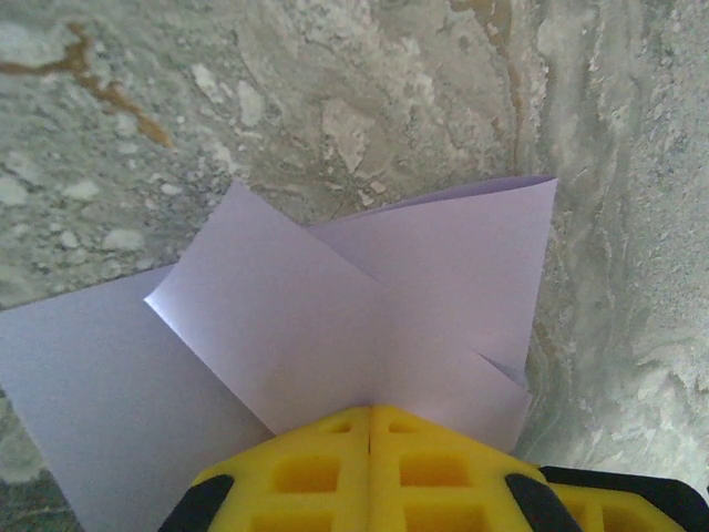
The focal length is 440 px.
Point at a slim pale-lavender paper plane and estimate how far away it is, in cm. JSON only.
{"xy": [400, 304], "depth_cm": 8.3}
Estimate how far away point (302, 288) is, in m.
0.071
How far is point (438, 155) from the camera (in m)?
0.078
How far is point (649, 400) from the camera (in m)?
0.189
